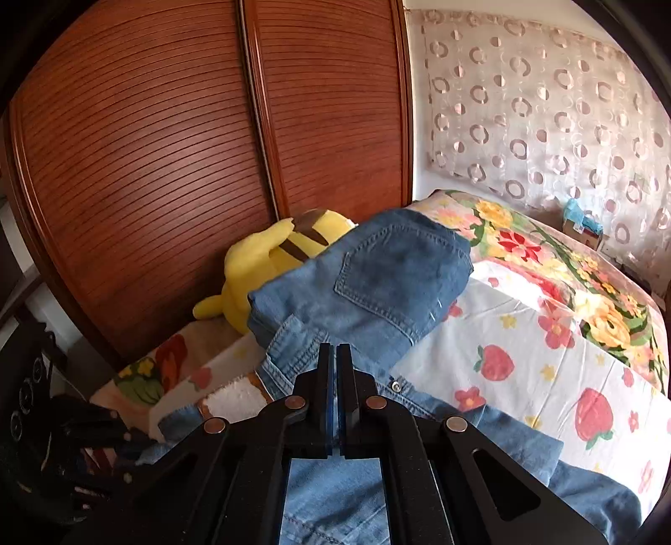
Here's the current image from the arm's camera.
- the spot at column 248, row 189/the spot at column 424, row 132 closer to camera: The spot at column 248, row 189.
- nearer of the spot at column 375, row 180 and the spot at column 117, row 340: The spot at column 117, row 340.
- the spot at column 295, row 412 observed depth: 8cm.
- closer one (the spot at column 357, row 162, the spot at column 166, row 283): The spot at column 166, row 283.
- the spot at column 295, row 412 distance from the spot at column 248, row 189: 74cm.
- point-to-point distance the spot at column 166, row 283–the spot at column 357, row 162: 78cm.
